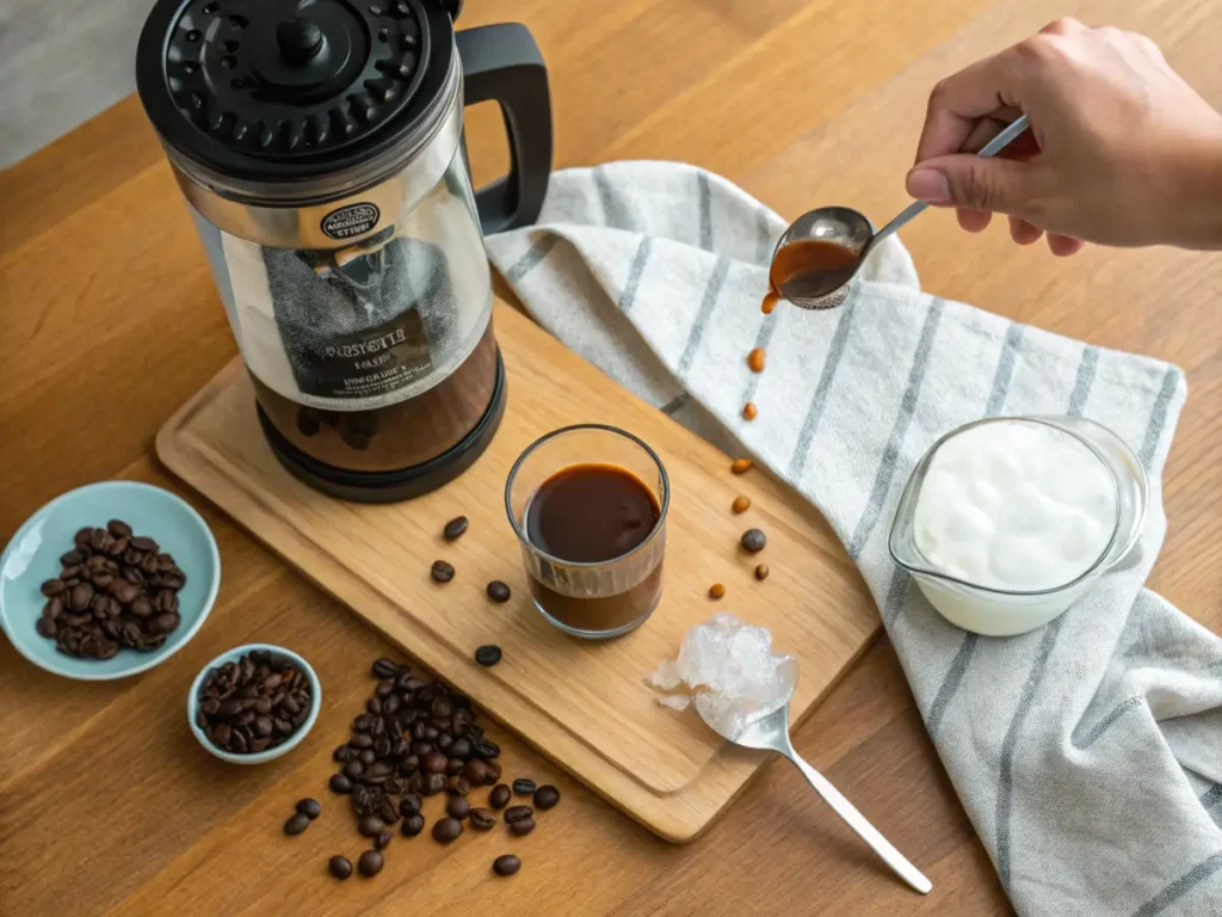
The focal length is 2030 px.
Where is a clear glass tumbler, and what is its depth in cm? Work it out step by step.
Pixel: (591, 578)
Endpoints: (578, 426), (605, 638)
Apparent size = sqrt((605 - 578)**2 + (638 - 426)**2) = 214 px
Real size ~ 8.5 cm
Depth = focal length * real size / apparent size = 2030 * 8.5 / 214 = 80.6 cm
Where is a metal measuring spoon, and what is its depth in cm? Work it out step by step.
Pixel: (853, 240)
Endpoints: (777, 291), (1024, 117)
Apparent size = sqrt((1024 - 777)**2 + (291 - 117)**2) = 302 px
Real size ~ 12.8 cm
Depth = focal length * real size / apparent size = 2030 * 12.8 / 302 = 86.0 cm
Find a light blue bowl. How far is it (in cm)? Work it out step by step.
Pixel: (270, 751)
Endpoints: (187, 721), (321, 685)
Apparent size = sqrt((321 - 187)**2 + (721 - 685)**2) = 139 px
Real size ~ 5.5 cm
Depth = focal length * real size / apparent size = 2030 * 5.5 / 139 = 80.3 cm
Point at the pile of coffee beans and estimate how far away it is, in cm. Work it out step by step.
Pixel: (424, 767)
Endpoints: (353, 722), (526, 832)
Apparent size = sqrt((526 - 353)**2 + (832 - 722)**2) = 205 px
Real size ~ 8.2 cm
Depth = focal length * real size / apparent size = 2030 * 8.2 / 205 = 81.2 cm
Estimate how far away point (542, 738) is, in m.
0.81
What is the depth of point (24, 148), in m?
0.96
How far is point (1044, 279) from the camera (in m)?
0.91
